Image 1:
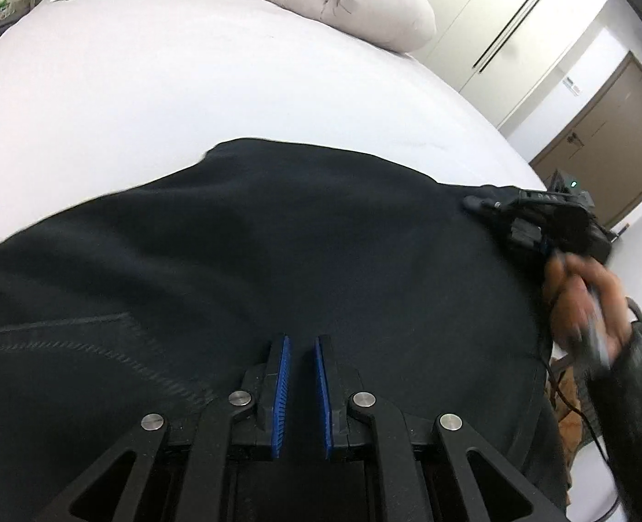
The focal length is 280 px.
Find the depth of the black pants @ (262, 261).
~134 mm
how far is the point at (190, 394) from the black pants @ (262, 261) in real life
~69 mm
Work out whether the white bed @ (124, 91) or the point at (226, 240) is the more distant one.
the white bed @ (124, 91)
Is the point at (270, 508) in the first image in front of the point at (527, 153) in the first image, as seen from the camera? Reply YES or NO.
YES
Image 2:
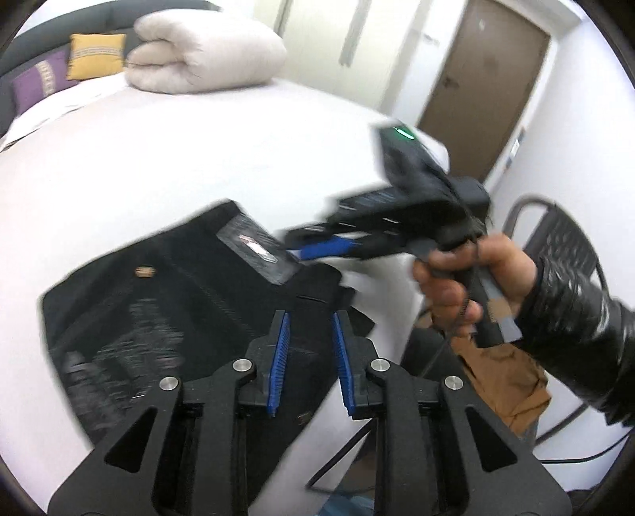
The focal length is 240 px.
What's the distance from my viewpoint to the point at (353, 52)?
~1555 mm
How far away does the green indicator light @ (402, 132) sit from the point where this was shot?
~210 mm
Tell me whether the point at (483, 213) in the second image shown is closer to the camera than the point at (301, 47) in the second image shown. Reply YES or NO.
YES
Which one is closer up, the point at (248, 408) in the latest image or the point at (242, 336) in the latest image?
the point at (248, 408) in the latest image
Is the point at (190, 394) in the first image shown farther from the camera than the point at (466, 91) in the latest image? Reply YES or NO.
NO
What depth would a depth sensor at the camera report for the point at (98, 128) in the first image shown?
~143 mm
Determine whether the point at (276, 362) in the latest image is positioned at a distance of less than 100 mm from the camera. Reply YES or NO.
YES
